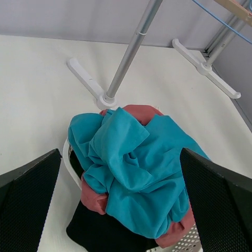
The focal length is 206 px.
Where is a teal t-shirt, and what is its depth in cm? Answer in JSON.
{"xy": [136, 168], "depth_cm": 34.3}
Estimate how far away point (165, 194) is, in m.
0.34
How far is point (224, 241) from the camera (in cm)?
8.6
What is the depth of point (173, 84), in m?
0.77
